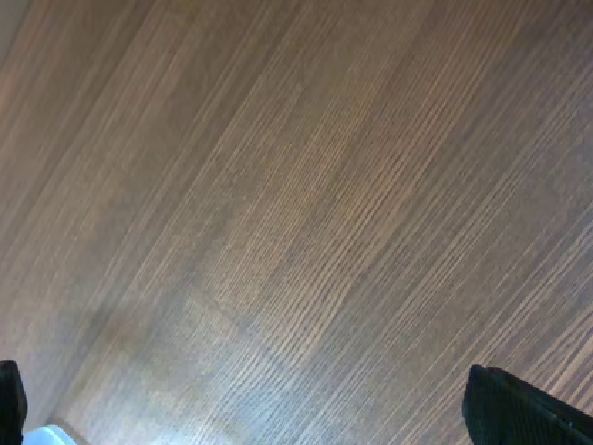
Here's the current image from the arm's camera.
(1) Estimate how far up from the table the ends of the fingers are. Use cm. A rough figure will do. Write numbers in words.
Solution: twenty-two centimetres
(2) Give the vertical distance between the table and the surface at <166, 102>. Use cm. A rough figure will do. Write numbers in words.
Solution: zero centimetres
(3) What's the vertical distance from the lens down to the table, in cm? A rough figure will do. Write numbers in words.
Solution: thirty centimetres
